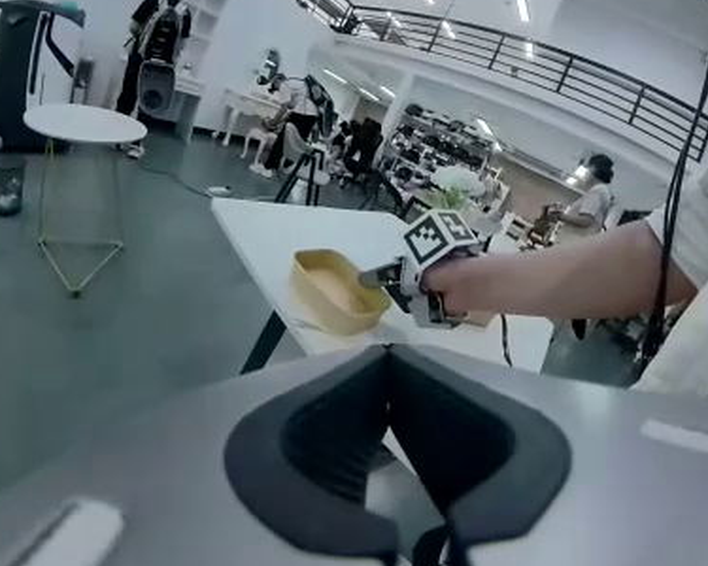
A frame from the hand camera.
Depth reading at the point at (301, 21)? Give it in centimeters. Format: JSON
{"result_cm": 311}
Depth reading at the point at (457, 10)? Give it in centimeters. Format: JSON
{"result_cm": 396}
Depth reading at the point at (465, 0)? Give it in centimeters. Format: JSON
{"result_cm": 371}
